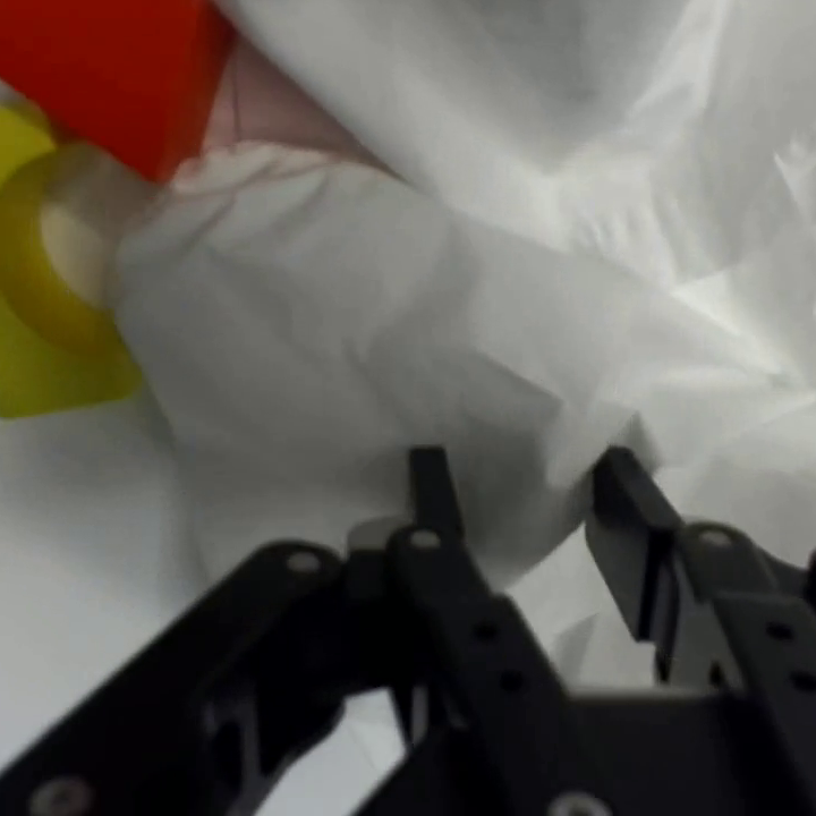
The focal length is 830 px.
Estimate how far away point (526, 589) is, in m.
0.191
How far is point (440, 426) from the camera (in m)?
0.150
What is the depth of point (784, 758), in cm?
7.7
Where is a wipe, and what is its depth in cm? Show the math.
Pixel: (351, 326)
Edges: (135, 356), (794, 382)
Span in pixels = √((794 - 135)² + (382 - 356)²) = 660 px
Physical span ≈ 12.5 cm
Depth = focal length · physical span / span in pixels = 830 · 12.5 / 660 = 15.7 cm
